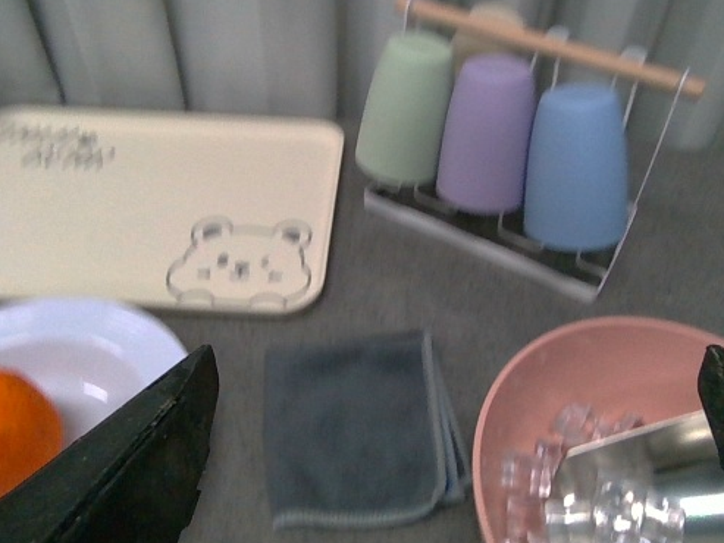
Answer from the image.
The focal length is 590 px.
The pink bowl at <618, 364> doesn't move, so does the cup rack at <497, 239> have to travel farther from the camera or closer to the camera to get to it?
Closer.
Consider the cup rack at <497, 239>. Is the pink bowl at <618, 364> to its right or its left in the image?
Right.
